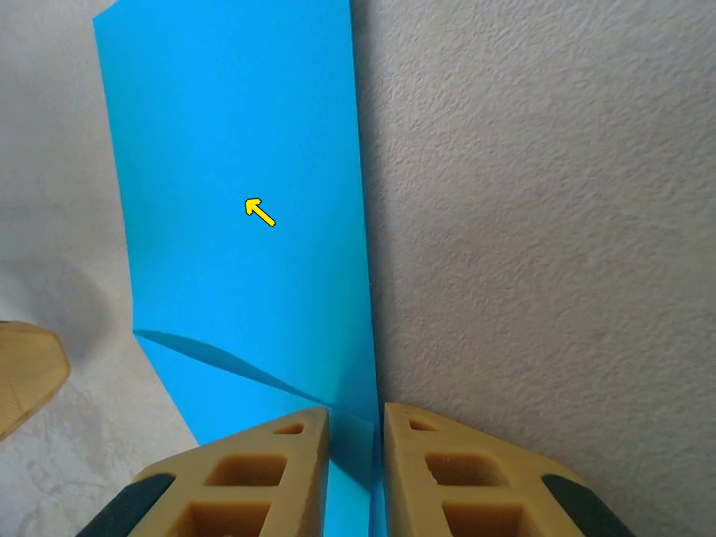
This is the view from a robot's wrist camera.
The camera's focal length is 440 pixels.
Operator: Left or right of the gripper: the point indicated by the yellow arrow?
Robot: Left, judging by the image.
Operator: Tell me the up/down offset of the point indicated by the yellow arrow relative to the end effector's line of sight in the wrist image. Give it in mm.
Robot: The point indicated by the yellow arrow is 39 mm up.
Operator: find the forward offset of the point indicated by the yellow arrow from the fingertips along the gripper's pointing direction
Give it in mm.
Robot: That'd be 32 mm.
